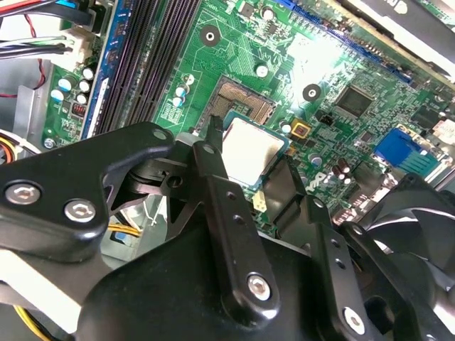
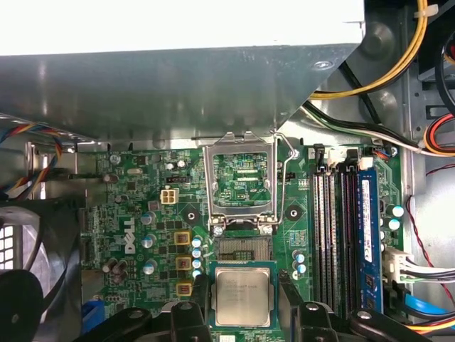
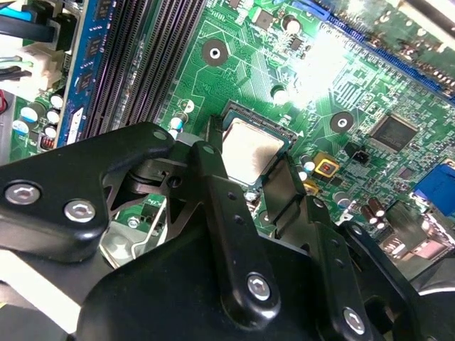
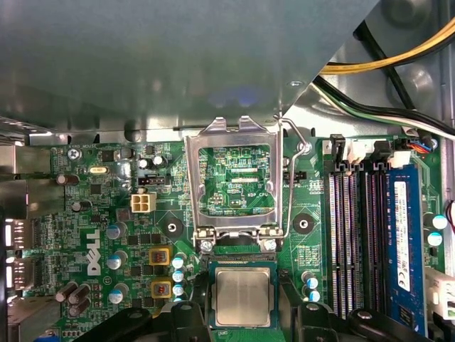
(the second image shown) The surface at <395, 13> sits 0.219 m from the camera.
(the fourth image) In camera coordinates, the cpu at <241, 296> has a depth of 0.153 m.
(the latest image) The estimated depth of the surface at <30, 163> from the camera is 0.146 m.
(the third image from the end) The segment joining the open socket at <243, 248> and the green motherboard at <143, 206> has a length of 0.080 m.
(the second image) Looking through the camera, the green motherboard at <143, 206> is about 0.209 m away.
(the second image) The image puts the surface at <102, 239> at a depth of 0.208 m.
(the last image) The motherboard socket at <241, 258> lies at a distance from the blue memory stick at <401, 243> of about 0.082 m.
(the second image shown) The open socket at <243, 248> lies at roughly 0.205 m from the camera.
